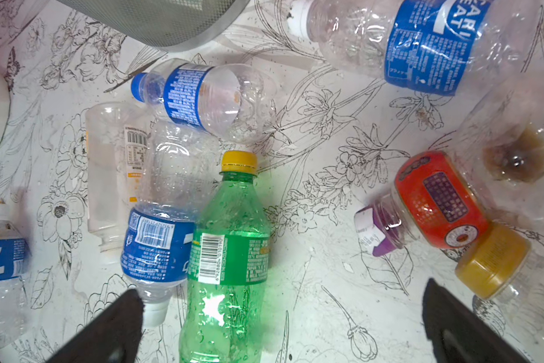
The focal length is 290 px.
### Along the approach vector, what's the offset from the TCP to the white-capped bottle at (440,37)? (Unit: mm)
Around 116 mm

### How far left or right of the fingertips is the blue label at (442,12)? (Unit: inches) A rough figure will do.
4 in to the right

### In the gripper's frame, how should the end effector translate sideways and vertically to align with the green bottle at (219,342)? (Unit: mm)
44 mm to the left / 116 mm down

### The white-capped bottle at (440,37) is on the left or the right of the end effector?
Right

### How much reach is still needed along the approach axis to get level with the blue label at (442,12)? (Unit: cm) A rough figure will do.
Around 12 cm

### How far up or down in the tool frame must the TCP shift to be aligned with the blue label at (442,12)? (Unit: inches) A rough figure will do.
3 in up

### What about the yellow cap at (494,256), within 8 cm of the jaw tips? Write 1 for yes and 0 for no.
0

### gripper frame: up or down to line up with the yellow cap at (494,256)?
Down

